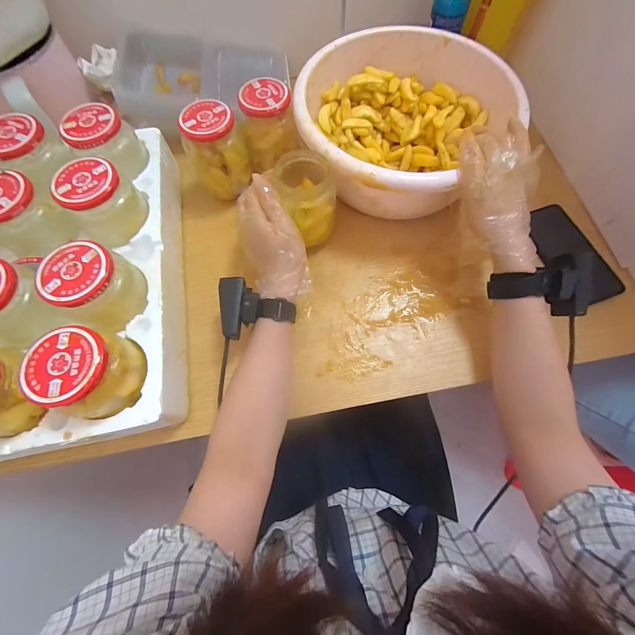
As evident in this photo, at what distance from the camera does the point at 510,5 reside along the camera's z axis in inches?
17.86

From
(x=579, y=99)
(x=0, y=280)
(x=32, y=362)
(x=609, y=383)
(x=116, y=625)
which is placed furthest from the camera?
(x=609, y=383)

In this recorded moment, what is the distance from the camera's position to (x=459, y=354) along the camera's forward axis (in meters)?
0.396

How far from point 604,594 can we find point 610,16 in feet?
2.206

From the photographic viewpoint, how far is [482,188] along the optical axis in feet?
1.070

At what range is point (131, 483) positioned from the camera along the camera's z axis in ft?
1.793

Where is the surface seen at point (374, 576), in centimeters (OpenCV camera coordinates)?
(4.5, 20.4, 23.8)

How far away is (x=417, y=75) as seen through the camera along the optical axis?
48.8cm

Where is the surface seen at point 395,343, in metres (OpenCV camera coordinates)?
(0.103, 0.034, 0.402)

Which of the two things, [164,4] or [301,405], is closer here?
[301,405]

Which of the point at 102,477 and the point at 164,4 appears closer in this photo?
the point at 102,477

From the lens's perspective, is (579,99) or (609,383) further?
(609,383)

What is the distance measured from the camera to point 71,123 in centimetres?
36.9

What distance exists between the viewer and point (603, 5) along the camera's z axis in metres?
0.429

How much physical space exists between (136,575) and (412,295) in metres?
0.385

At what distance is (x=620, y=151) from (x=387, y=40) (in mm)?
363

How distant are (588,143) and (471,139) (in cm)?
26.0

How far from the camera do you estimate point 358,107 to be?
1.542 feet

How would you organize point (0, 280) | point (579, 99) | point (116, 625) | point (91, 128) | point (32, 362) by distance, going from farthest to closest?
point (579, 99) → point (91, 128) → point (0, 280) → point (32, 362) → point (116, 625)

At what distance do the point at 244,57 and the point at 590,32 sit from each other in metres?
0.538

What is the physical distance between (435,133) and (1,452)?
0.652 meters

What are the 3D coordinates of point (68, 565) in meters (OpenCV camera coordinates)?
(-0.355, 0.353, 0.431)

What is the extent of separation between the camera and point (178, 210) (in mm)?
460
